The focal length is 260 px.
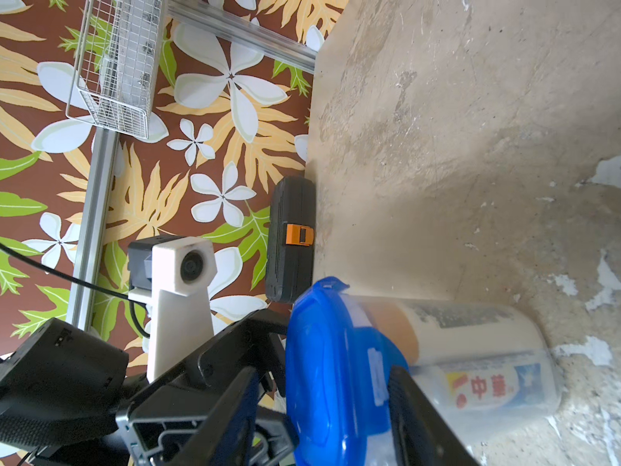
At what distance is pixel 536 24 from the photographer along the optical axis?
0.182 metres

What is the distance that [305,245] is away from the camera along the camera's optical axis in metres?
0.518

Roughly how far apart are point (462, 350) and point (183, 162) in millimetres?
627

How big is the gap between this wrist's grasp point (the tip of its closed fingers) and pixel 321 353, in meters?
0.021

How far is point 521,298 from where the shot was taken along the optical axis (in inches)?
6.86

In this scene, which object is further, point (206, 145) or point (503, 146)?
point (206, 145)

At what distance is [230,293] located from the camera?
63.1 cm

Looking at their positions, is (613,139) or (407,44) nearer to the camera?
(613,139)

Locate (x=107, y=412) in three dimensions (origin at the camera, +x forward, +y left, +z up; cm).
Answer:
(18.7, 14.1, -11.6)

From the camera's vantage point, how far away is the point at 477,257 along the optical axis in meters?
0.205

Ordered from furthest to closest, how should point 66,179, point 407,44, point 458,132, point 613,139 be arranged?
point 66,179
point 407,44
point 458,132
point 613,139

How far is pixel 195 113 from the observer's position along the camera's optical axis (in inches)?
24.03

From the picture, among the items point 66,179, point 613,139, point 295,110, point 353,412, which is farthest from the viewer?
point 295,110

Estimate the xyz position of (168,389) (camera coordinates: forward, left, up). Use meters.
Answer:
(0.146, 0.077, -0.080)

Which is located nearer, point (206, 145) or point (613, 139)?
point (613, 139)

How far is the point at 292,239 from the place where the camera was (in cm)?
50.7

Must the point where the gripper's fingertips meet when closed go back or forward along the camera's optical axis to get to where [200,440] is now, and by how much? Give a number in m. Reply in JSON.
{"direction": "back", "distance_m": 0.032}

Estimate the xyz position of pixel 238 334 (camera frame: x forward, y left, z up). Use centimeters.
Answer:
(20.4, 5.5, -7.3)

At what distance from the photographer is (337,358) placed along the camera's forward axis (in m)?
0.105

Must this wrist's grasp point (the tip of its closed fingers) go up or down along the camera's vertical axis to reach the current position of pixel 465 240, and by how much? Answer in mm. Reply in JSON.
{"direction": "up", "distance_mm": 44}

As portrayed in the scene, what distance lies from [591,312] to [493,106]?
15.2cm

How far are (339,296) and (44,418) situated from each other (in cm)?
20.1

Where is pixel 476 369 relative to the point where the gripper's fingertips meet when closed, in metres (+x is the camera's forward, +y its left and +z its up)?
(0.038, -0.082, -0.016)

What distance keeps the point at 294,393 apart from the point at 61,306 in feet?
1.967

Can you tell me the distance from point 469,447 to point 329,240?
1.046ft

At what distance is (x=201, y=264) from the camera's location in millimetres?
186

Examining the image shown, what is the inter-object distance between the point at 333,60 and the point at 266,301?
53.1 centimetres
